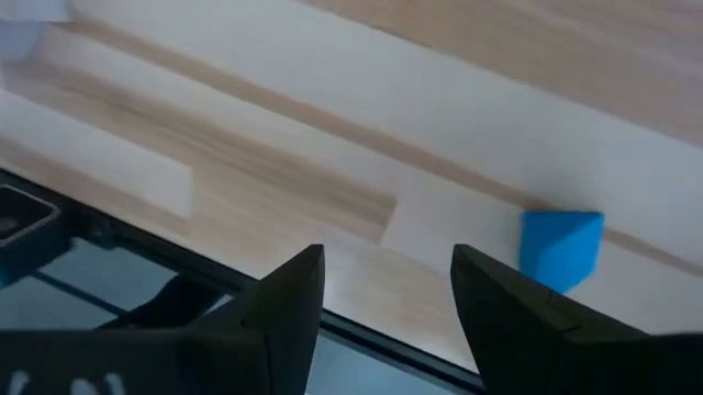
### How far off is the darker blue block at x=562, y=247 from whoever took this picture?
about 147 mm

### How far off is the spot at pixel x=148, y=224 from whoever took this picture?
about 211 mm

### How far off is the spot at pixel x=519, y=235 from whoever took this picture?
about 159 mm

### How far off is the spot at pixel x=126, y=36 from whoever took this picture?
about 158 mm

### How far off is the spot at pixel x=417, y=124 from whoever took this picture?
about 147 mm

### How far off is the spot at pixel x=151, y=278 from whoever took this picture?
about 227 mm

